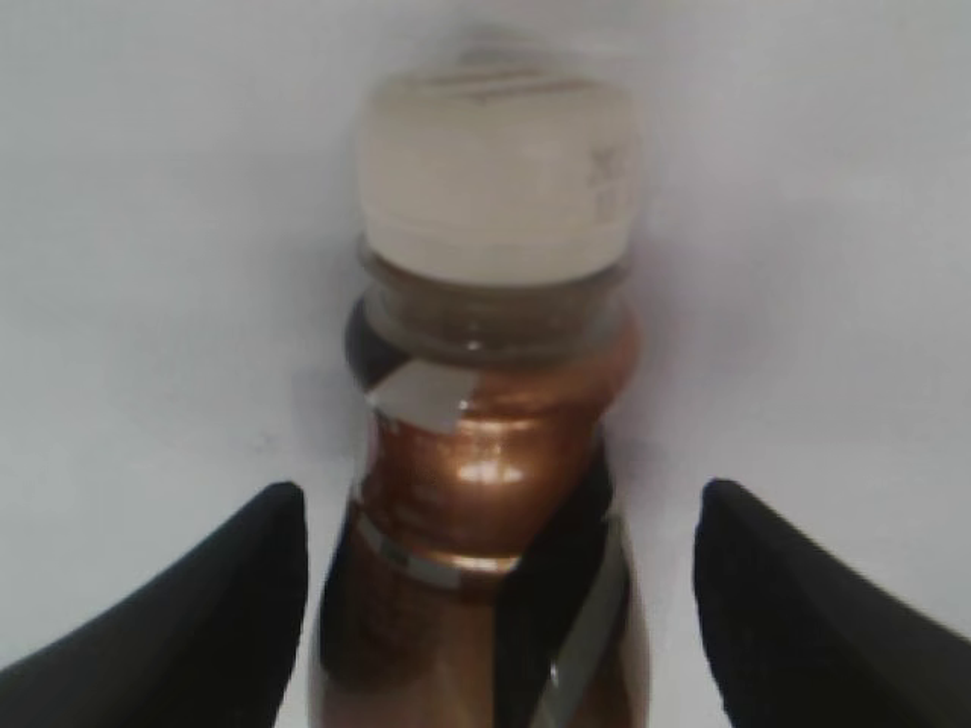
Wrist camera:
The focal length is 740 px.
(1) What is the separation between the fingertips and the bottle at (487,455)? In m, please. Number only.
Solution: 0.042
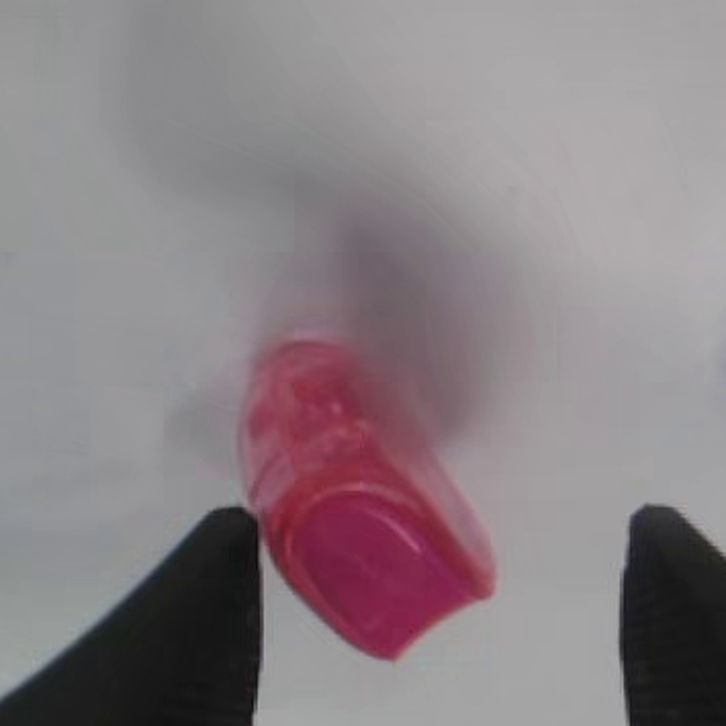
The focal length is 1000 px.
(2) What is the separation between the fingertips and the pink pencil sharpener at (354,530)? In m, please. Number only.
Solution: 0.015
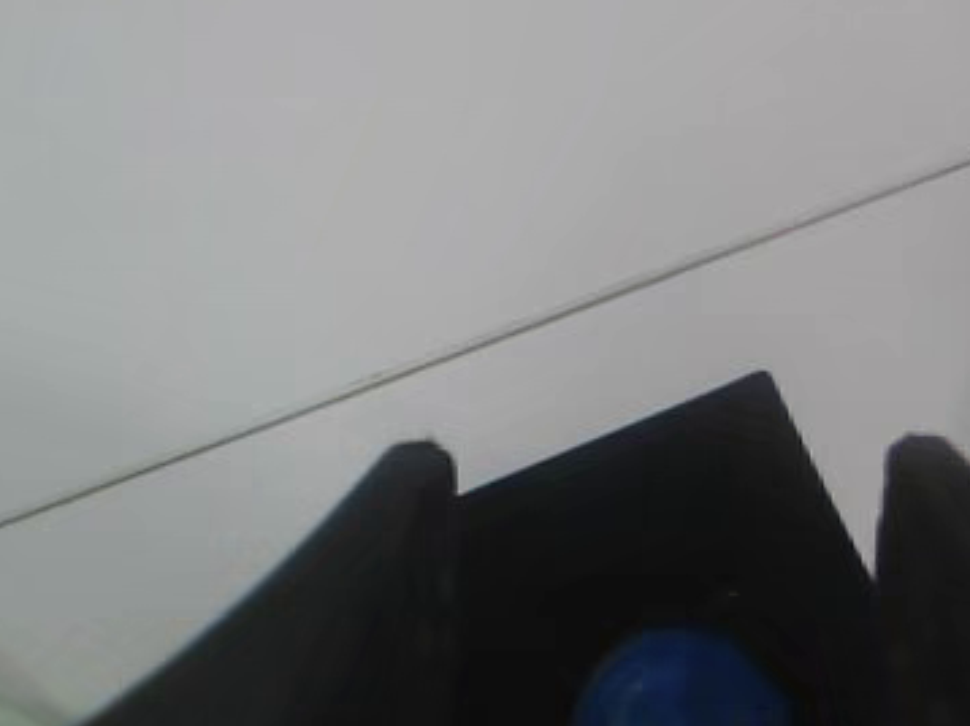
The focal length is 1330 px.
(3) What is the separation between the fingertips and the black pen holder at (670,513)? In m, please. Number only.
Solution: 0.084
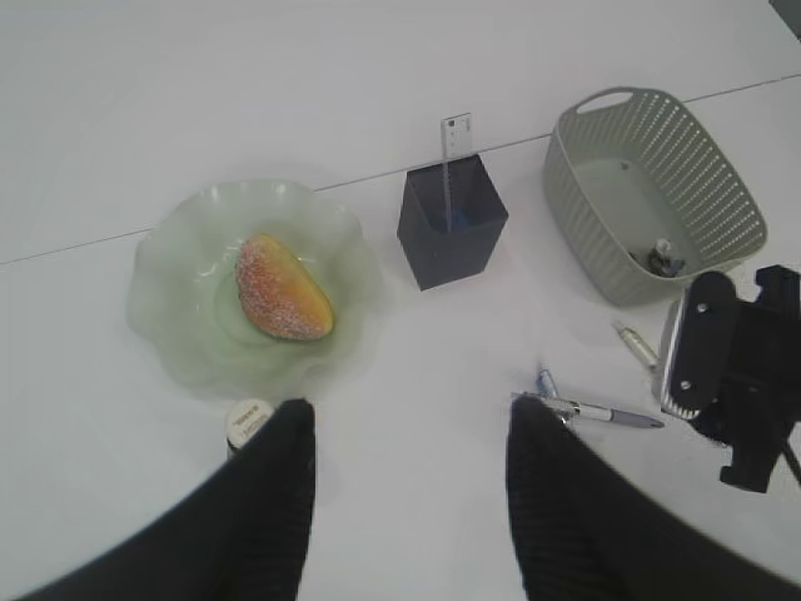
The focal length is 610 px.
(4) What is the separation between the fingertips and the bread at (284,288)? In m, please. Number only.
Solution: 0.432
